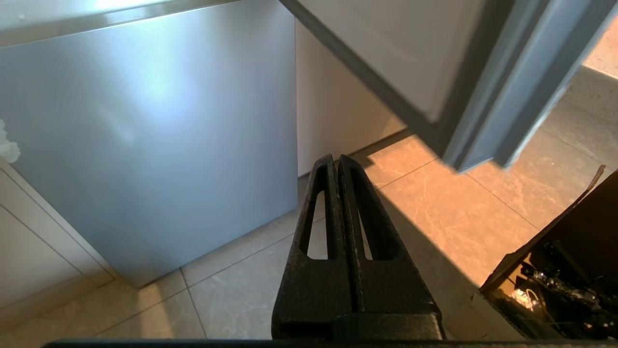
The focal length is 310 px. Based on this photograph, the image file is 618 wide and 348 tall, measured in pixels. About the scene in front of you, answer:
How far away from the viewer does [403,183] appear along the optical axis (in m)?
1.33

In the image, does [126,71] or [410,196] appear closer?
[126,71]

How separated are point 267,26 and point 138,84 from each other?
0.29m

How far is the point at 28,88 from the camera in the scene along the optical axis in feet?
1.71

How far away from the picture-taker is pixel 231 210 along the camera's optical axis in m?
1.00

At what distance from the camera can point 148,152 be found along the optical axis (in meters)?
0.71

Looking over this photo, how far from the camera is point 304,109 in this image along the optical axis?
0.98 meters

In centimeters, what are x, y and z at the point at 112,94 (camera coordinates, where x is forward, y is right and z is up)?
(59.5, -37.0, 14.5)

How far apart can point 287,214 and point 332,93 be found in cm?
49.6

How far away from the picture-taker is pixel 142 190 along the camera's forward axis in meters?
0.77

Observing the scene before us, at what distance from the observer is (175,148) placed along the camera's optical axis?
74.4 cm

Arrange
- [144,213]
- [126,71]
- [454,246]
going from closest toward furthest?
[126,71] → [144,213] → [454,246]

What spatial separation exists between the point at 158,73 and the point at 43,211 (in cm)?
47.7

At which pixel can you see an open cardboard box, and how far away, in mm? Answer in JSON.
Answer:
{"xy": [555, 280], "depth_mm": 993}

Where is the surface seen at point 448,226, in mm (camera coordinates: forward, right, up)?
(1184, 530, -209)

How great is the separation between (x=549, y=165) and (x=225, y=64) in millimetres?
1478

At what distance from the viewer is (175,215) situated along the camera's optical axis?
2.899 feet
